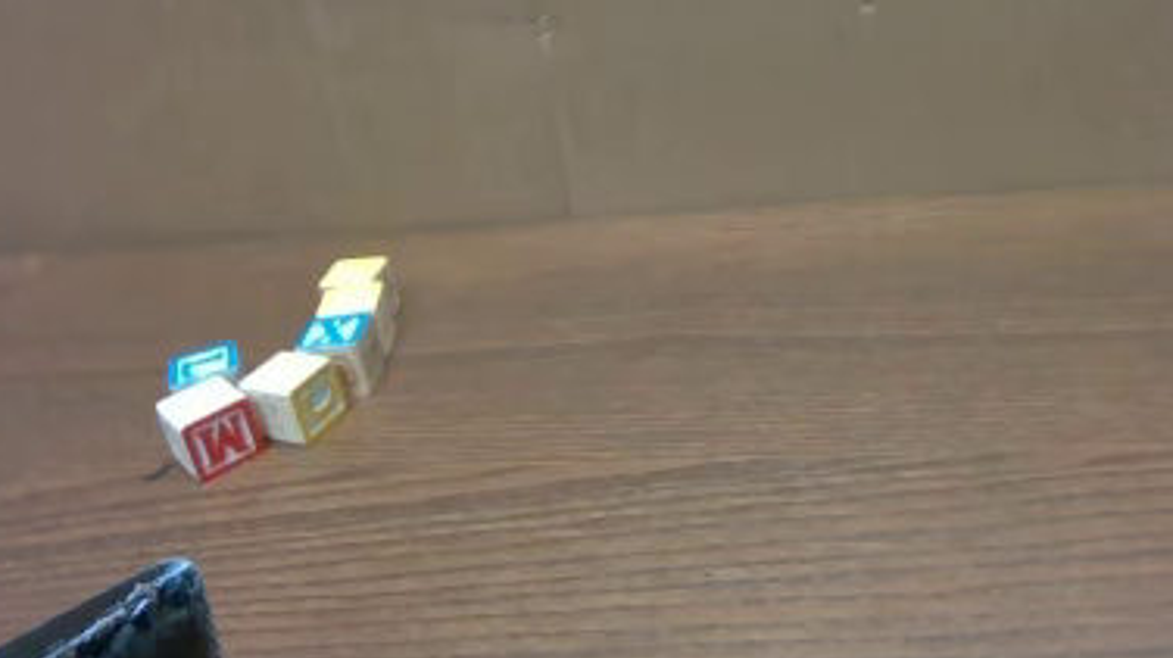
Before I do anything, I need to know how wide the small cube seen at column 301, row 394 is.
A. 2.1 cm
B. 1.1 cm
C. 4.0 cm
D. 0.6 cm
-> C
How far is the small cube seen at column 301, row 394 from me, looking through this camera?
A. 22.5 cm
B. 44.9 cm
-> B
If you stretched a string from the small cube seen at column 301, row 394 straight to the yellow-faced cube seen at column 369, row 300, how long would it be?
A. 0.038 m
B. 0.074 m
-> B
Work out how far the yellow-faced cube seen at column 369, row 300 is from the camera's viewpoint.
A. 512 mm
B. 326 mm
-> A
